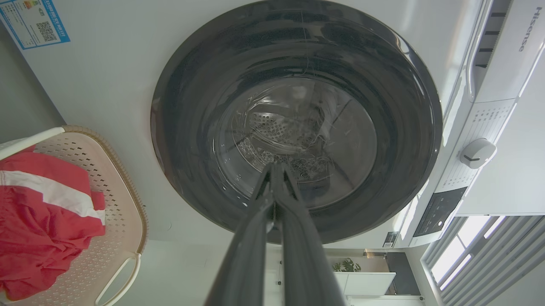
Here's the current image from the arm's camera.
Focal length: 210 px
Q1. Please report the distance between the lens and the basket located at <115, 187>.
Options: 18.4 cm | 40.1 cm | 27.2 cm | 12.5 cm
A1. 40.1 cm

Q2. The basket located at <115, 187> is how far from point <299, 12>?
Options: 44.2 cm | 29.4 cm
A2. 44.2 cm

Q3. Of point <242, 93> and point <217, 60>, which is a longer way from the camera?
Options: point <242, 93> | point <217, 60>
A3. point <242, 93>

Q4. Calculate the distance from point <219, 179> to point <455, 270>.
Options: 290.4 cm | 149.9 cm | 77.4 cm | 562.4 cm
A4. 290.4 cm

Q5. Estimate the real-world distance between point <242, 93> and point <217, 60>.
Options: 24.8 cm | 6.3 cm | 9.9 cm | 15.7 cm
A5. 6.3 cm

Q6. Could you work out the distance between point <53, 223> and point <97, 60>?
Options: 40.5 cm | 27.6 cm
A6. 27.6 cm

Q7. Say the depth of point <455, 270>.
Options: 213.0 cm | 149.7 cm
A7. 213.0 cm

